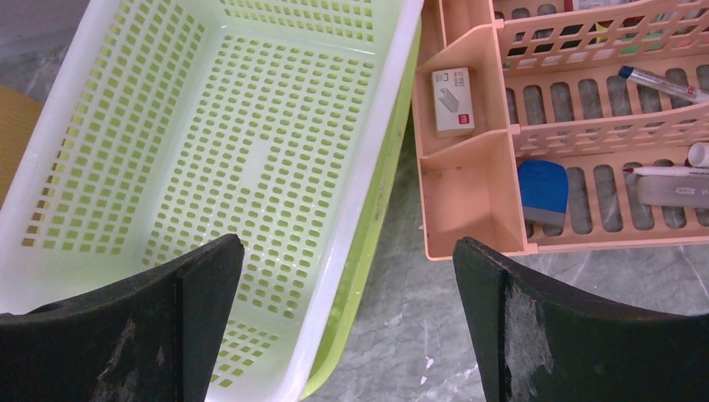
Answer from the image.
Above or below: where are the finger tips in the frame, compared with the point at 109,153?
below
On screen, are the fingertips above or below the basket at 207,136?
below
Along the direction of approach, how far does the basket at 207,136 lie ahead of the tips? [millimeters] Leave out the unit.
204
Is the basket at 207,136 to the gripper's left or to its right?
left
